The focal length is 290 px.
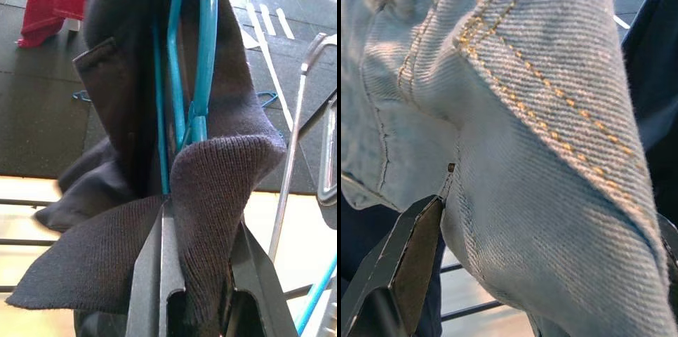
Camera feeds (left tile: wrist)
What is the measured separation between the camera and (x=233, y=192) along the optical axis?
0.07 meters

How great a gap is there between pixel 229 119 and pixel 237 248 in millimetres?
51

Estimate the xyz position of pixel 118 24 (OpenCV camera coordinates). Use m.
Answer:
(-0.027, -0.076, 0.149)

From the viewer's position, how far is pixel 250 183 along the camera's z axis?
0.07m

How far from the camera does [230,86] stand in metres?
0.11

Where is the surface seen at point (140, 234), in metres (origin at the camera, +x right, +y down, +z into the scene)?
(-0.009, 0.022, 0.096)

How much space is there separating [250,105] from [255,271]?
0.204 feet

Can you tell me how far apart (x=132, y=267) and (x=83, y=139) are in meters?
0.95

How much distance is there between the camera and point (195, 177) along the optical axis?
0.07m

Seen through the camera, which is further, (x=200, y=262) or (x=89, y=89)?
(x=89, y=89)

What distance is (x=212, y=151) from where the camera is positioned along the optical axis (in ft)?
0.22

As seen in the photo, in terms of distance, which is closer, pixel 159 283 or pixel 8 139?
pixel 159 283

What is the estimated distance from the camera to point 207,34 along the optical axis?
0.310 feet

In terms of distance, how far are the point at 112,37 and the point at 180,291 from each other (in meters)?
0.14

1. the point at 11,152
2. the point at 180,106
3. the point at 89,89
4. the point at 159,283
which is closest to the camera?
the point at 159,283

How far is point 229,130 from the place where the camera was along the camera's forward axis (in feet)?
0.34

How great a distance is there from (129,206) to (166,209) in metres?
0.03

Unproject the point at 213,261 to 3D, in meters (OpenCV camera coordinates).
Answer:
(0.010, 0.022, 0.066)

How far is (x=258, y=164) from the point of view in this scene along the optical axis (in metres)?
0.07

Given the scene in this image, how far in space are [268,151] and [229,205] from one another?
0.054 feet

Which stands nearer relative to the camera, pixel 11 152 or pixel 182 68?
pixel 182 68

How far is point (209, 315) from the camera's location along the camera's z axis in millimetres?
66

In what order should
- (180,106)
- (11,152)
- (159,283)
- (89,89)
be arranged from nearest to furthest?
1. (159,283)
2. (180,106)
3. (89,89)
4. (11,152)
